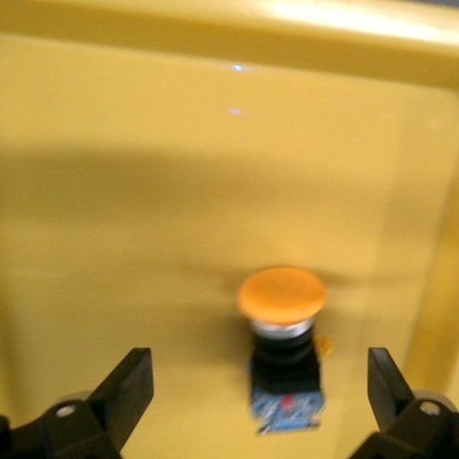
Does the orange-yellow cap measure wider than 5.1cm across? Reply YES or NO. NO.
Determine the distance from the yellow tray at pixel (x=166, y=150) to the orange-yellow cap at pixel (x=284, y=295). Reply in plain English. The distance separating the yellow tray at pixel (x=166, y=150) and the orange-yellow cap at pixel (x=284, y=295) is roughly 8.1cm.
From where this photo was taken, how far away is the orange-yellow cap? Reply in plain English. The photo places the orange-yellow cap at a depth of 16.0cm.
